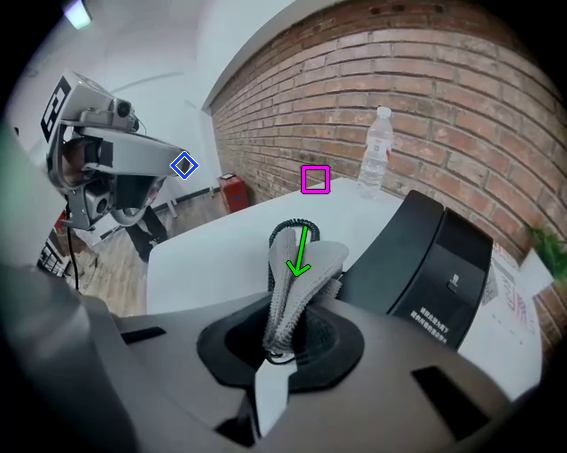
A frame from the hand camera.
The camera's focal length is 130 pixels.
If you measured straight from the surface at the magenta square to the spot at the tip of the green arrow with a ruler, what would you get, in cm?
Approximately 57.9 cm

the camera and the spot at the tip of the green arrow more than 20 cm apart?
No

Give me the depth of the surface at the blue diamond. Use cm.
Approximately 9.3 cm

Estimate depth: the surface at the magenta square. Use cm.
Approximately 60.2 cm

